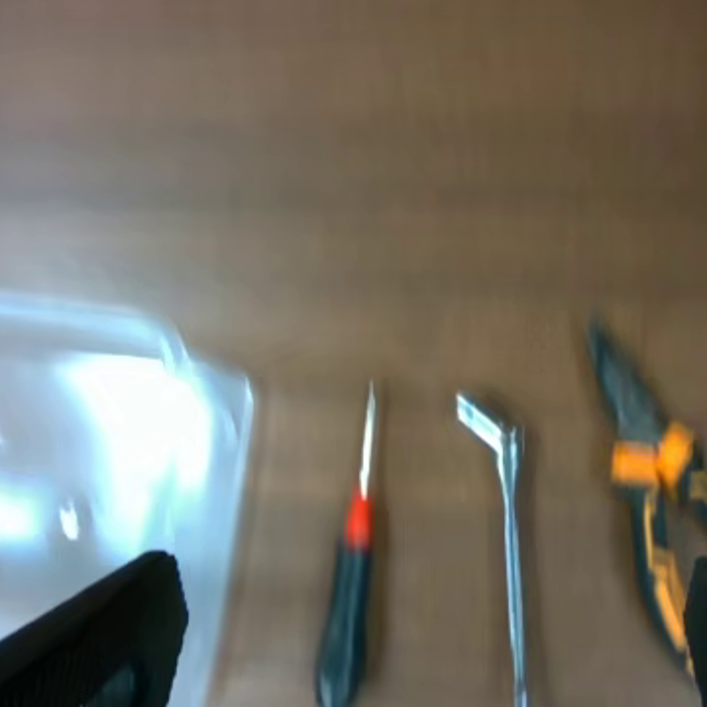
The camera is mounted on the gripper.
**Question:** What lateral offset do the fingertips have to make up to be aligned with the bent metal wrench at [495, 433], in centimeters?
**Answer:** Right 2.7 centimeters.

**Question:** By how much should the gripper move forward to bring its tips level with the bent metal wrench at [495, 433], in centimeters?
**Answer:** 18.8 centimeters.

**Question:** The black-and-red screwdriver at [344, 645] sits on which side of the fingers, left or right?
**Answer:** Left.

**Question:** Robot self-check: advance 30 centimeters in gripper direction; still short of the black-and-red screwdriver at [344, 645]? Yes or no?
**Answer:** No.

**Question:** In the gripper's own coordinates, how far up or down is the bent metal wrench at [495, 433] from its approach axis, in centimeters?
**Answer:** Down 9.0 centimeters.

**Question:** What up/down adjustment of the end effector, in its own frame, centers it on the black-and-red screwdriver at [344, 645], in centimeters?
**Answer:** Down 16.7 centimeters.

